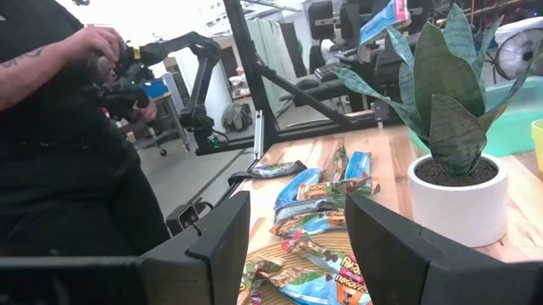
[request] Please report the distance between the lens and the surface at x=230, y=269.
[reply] 7.6 cm.
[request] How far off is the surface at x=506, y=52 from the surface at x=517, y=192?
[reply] 423.8 cm.
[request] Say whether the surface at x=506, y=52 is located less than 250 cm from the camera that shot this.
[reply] No.
